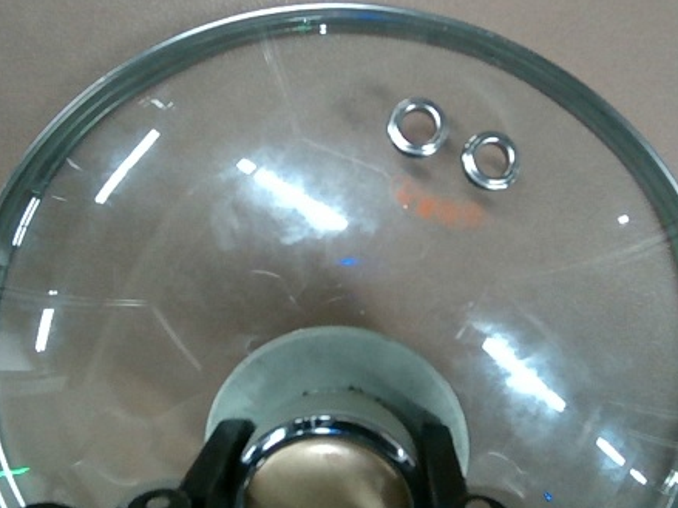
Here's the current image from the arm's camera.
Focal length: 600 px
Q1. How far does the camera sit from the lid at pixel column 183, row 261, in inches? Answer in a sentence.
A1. Measured from the camera, the lid at pixel column 183, row 261 is 7.3 in away.

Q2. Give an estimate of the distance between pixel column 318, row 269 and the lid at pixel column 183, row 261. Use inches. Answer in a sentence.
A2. The distance of pixel column 318, row 269 from the lid at pixel column 183, row 261 is about 1.6 in.

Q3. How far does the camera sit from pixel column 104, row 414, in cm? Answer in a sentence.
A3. In camera coordinates, pixel column 104, row 414 has a depth of 19.5 cm.

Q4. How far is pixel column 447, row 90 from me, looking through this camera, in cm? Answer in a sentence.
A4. The camera is separated from pixel column 447, row 90 by 17.2 cm.

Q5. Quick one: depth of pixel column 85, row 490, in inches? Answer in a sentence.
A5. The z-distance from the camera to pixel column 85, row 490 is 7.9 in.

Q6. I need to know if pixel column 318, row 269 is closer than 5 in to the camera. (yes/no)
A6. No.

